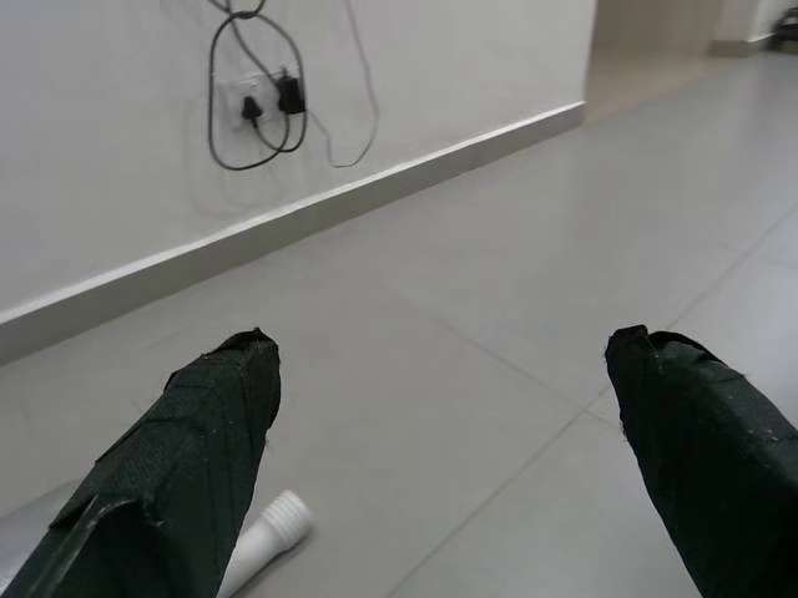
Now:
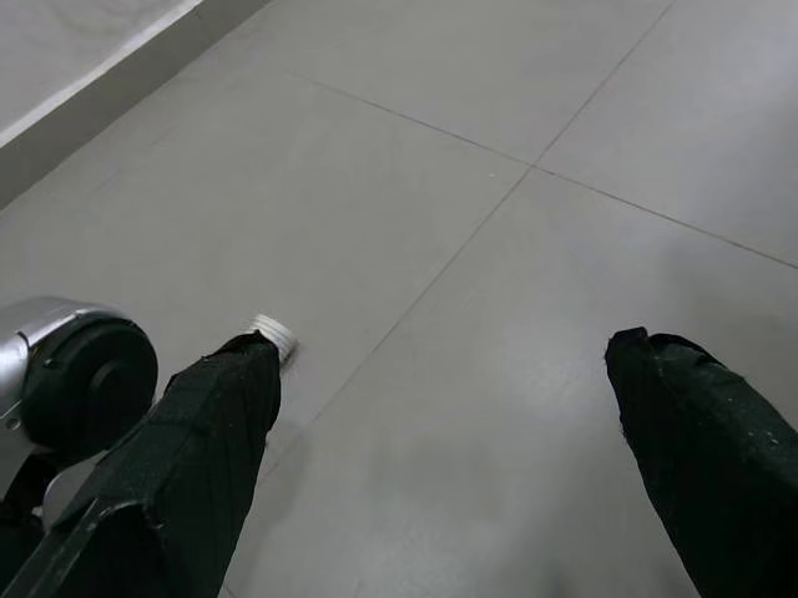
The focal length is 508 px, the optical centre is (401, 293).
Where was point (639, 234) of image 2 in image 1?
hidden
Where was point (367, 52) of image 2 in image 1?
[434, 275]
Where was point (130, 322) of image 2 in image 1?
hidden
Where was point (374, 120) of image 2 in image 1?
[435, 334]
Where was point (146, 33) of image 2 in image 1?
[249, 221]
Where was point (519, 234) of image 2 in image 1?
[572, 478]
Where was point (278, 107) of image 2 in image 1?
[348, 305]
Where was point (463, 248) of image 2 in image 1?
[514, 480]
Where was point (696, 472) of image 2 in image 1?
on the gripper
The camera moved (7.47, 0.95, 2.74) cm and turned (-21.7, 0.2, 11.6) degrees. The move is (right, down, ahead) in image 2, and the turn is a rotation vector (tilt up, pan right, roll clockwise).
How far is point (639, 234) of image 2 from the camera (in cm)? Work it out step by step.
Match in image 1: hidden, so can't triangulate
Depth by eye ~ 54.6 cm
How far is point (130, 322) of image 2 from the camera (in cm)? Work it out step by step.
Match in image 1: hidden, so can't triangulate
Depth by eye ~ 32.1 cm
